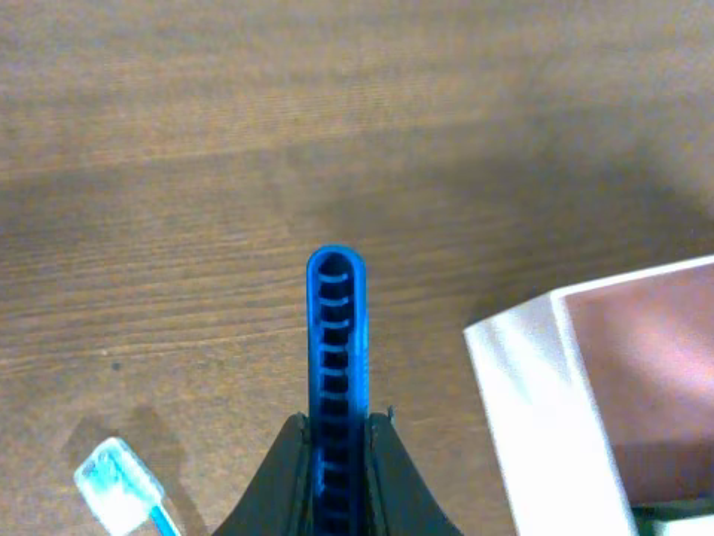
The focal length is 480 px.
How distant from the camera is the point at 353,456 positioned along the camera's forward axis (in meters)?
0.08

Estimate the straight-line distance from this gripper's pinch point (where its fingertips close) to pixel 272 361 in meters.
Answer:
0.15

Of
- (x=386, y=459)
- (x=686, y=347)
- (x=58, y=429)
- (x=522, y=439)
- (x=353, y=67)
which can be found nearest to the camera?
(x=386, y=459)

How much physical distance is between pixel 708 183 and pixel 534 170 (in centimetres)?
10.4

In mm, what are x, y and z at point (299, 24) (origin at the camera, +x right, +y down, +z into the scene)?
(-35, -148, 292)

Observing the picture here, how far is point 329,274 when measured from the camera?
0.286ft

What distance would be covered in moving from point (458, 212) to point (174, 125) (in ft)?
0.54

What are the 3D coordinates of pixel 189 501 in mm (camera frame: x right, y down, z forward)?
(-77, 108, 219)

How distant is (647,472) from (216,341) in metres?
0.22

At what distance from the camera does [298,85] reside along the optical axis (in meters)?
0.28

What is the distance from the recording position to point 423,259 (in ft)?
0.85

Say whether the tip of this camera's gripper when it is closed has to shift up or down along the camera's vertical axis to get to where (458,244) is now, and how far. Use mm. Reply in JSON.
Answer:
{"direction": "up", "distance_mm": 46}

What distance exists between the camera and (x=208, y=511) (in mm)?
219

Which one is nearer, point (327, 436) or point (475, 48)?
point (327, 436)

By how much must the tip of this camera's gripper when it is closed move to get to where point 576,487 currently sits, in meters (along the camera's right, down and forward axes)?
(0.078, 0.040, 0.069)

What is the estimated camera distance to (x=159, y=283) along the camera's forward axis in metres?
0.24

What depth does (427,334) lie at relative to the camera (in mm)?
248

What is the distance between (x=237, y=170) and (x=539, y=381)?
185mm

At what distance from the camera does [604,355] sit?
251 millimetres

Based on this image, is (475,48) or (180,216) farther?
(475,48)

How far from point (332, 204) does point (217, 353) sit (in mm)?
98

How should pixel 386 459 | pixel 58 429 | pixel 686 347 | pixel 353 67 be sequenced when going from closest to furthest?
pixel 386 459
pixel 58 429
pixel 686 347
pixel 353 67

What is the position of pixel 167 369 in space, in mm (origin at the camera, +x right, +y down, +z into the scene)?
(-93, 50, 234)

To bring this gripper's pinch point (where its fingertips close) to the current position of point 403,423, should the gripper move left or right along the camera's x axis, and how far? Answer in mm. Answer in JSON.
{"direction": "right", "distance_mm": 26}

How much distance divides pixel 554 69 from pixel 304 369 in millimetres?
233

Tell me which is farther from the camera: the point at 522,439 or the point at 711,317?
the point at 711,317

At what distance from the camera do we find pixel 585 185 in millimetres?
278
